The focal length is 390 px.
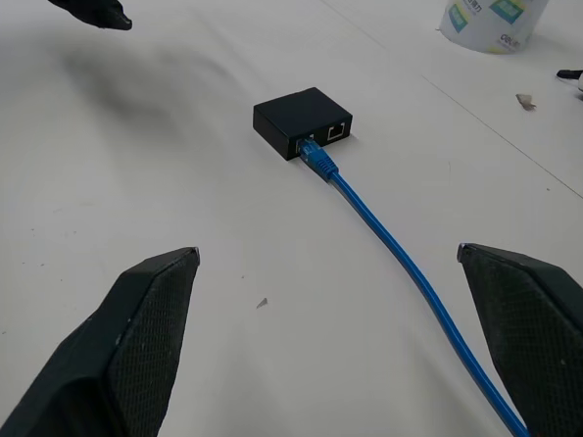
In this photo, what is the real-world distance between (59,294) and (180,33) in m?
0.28

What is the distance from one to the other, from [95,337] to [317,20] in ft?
1.45

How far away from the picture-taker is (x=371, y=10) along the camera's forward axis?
0.46 m

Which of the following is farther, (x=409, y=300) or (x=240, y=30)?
(x=240, y=30)

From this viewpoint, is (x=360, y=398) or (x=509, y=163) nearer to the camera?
(x=360, y=398)

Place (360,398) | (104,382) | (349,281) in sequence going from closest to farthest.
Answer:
1. (104,382)
2. (360,398)
3. (349,281)

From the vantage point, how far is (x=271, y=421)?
140 mm

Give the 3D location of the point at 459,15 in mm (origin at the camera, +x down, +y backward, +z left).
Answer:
(-211, -399, -174)

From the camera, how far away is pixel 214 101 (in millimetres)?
298

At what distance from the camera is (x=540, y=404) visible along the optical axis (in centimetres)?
6.9

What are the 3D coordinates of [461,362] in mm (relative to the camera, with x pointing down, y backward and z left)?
(66, -175, -78)

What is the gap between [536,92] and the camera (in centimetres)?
36.3

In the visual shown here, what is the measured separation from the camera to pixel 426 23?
1.468ft

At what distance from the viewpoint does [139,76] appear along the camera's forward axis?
0.31 metres

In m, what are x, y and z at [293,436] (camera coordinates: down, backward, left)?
(0.079, -0.139, -0.001)

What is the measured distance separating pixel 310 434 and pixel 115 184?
0.571 feet

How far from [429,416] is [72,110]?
0.950 feet

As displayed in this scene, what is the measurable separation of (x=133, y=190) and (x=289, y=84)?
0.540 feet

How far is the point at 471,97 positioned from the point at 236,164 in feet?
0.76

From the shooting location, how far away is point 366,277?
0.20m

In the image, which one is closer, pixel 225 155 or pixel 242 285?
pixel 242 285

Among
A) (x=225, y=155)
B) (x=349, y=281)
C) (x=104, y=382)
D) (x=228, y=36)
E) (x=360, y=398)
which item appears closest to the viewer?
(x=104, y=382)

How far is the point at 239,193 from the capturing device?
0.23 m
